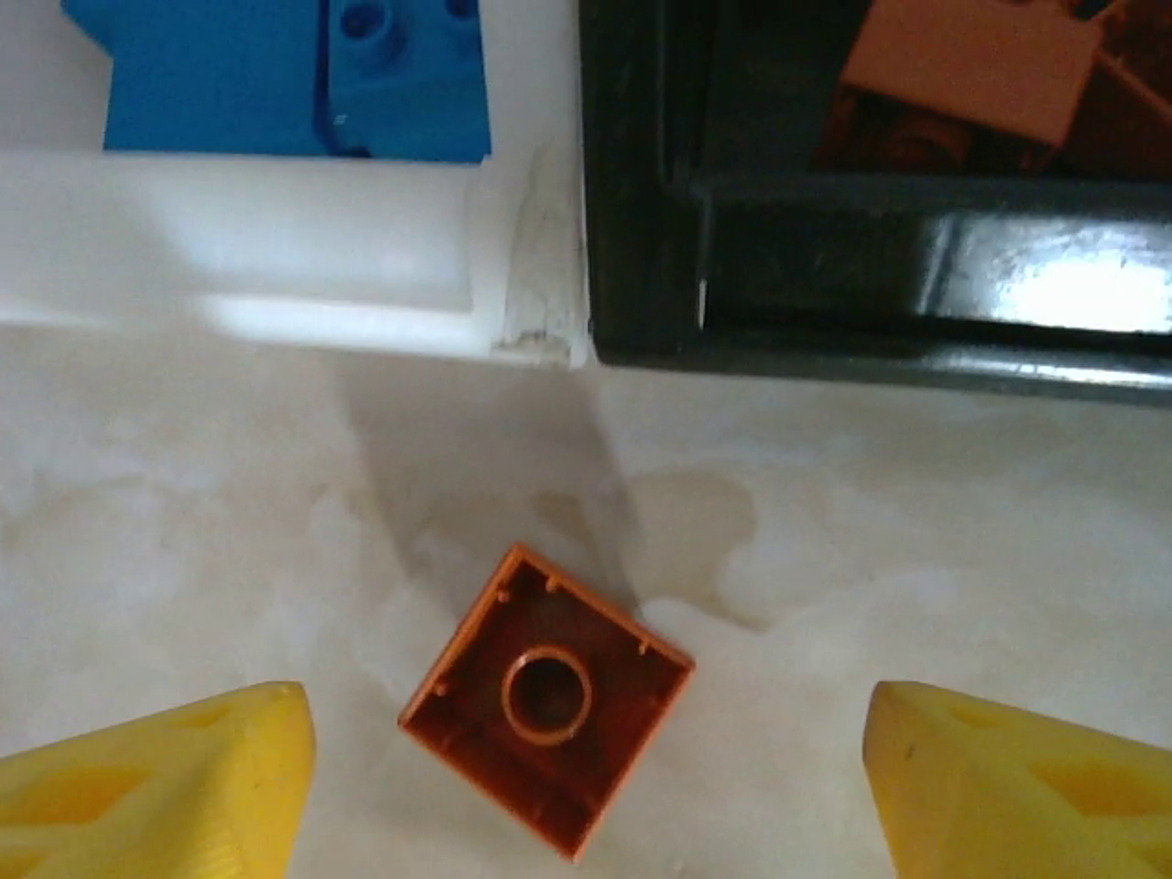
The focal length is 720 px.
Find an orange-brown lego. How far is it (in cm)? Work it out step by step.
Pixel: (542, 700)
Opposite edges: (450, 639), (634, 760)
Apparent size = sqrt((634 - 450)**2 + (760 - 639)**2) = 220 px
True size ~ 3.1 cm
Depth = focal length * true size / apparent size = 720 * 3.1 / 220 = 10.1 cm
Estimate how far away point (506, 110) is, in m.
0.085
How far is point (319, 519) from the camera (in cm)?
13.7
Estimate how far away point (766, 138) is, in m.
0.135
